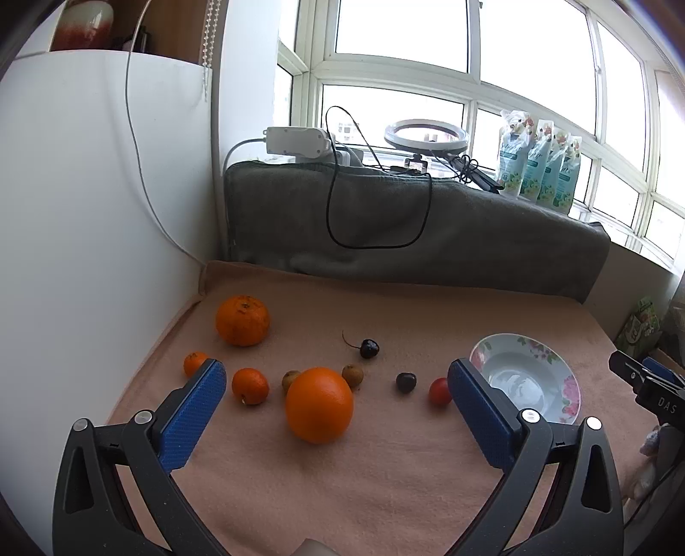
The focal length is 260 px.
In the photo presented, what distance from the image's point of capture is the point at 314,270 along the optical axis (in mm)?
455

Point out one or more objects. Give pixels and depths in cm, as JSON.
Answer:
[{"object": "big orange", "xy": [318, 403], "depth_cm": 20.9}, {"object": "red tomato", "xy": [440, 391], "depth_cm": 25.8}, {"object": "peach cloth", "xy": [385, 491], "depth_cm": 17.9}, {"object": "large tangerine", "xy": [242, 320], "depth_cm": 31.1}, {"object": "dark cherry", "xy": [406, 382], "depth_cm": 28.0}, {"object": "stemmed cherry", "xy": [368, 347], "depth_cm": 32.2}]

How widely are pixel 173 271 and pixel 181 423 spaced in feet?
1.09

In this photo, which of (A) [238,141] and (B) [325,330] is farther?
(A) [238,141]

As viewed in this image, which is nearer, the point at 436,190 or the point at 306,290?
the point at 436,190

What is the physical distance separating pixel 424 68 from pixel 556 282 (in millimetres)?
971

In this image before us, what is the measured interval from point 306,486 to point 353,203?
367mm

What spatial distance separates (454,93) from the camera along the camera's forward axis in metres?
0.82

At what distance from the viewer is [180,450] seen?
6.1 cm

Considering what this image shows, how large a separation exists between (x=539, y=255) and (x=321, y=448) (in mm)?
496

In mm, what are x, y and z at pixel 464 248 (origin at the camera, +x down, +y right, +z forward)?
(-59, 209, 399)

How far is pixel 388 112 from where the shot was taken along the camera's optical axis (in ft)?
3.16

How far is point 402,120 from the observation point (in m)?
0.70

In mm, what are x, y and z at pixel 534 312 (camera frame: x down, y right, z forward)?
(55, 382, 408)

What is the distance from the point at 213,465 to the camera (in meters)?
0.19

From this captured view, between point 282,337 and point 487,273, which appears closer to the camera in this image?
point 282,337

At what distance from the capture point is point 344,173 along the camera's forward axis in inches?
14.38

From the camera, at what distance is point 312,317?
0.39 metres
